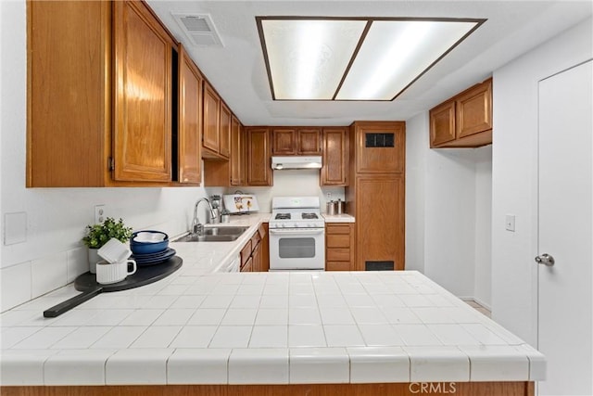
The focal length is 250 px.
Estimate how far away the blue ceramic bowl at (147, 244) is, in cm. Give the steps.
Edge pixels: (130, 243), (169, 240)
Real span ≈ 21.4 cm
Span in pixels = √((169 - 130)² + (243 - 240)²) = 39 px
Depth = focal length × real span / span in pixels = 250 × 21.4 / 39 = 137.2 cm
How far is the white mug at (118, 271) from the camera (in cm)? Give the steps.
Edge pixels: (95, 273), (136, 270)
Real span ≈ 17.4 cm
Span in pixels = √((136 - 95)² + (273 - 270)²) = 41 px
Depth = focal length × real span / span in pixels = 250 × 17.4 / 41 = 106.1 cm
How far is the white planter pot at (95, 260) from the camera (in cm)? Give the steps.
Edge pixels: (94, 248), (95, 274)
Real span ≈ 12.0 cm
Span in pixels = √((95 - 94)² + (274 - 248)²) = 26 px
Depth = focal length × real span / span in pixels = 250 × 12.0 / 26 = 115.4 cm
